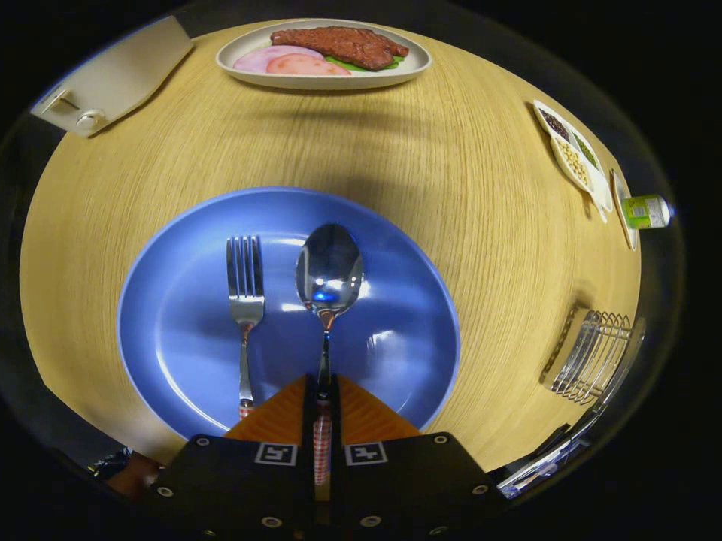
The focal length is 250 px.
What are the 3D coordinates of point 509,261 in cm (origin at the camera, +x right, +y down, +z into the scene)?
(11.7, -1.0, 16.8)

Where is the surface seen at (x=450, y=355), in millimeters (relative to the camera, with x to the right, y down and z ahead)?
(53, 54, 128)

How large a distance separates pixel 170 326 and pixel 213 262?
0.060 metres

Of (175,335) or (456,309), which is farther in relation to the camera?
(456,309)

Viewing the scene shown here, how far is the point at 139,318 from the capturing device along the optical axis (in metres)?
0.104

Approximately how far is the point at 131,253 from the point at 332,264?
0.152 meters

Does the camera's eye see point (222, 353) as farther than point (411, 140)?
No

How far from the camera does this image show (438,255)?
0.160m

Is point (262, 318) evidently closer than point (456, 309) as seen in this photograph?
Yes

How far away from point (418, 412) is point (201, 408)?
0.154m

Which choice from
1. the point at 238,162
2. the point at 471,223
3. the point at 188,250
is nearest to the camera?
the point at 188,250

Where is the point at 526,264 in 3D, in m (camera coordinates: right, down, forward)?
(0.138, -0.007, 0.171)

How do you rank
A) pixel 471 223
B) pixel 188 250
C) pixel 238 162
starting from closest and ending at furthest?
1. pixel 188 250
2. pixel 238 162
3. pixel 471 223

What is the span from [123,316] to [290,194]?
0.131 metres

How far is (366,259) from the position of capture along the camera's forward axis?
0.455 ft

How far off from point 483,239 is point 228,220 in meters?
0.170

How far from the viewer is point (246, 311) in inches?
5.16

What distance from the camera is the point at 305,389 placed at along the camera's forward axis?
0.115 m

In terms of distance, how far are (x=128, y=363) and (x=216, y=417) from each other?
79 millimetres

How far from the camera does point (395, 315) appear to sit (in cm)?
14.2

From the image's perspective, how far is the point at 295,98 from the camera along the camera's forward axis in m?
0.145

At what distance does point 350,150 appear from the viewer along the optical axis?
0.495 feet

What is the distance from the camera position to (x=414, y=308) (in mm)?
140
